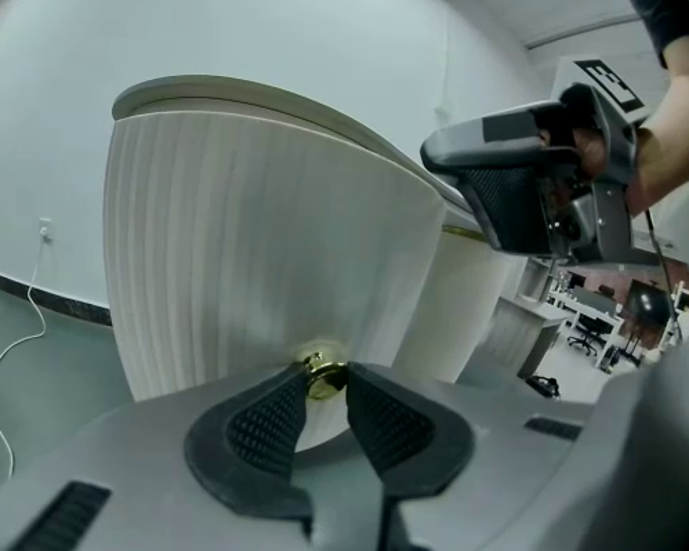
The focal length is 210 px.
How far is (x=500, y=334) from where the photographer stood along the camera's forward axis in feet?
4.597

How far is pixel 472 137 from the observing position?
4.31 inches

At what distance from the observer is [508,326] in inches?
53.70

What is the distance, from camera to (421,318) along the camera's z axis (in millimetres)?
747

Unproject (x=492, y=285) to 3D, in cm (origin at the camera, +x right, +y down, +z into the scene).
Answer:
(48.2, 3.7, 61.3)

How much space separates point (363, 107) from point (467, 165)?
867mm

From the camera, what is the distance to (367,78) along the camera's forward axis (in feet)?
2.217

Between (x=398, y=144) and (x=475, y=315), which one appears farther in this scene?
(x=398, y=144)

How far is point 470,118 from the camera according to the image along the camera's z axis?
902 millimetres

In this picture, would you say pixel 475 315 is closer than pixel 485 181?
No

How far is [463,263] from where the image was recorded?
0.627 meters

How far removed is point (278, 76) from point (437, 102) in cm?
76.1

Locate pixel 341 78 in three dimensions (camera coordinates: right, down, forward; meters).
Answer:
(0.005, -0.807, 0.645)

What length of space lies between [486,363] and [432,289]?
1025mm

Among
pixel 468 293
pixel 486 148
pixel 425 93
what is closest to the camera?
pixel 486 148

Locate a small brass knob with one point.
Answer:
(326, 376)

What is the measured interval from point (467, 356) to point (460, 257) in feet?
1.232

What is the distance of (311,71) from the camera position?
59.9cm
